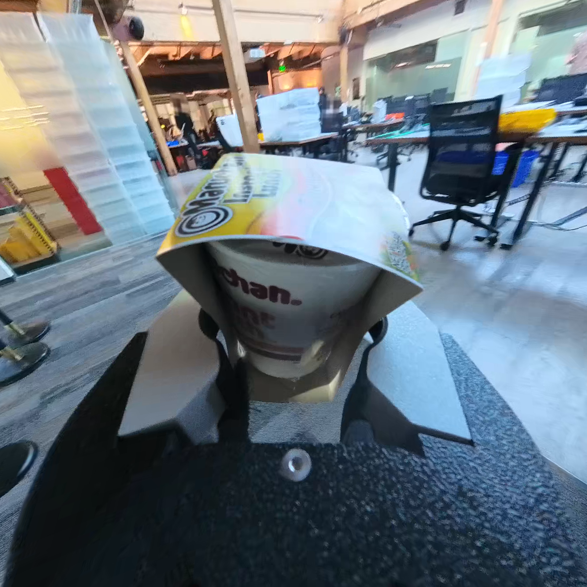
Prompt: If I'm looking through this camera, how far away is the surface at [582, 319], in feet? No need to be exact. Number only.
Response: 4

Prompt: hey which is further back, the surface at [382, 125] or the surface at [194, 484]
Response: surface at [382, 125]

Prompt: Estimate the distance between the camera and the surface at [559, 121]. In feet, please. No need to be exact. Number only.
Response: 6

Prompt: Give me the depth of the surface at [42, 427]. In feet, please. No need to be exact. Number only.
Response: 4

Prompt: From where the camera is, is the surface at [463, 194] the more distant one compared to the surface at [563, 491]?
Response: Yes.

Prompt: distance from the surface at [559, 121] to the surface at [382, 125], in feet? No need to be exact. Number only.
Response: 9

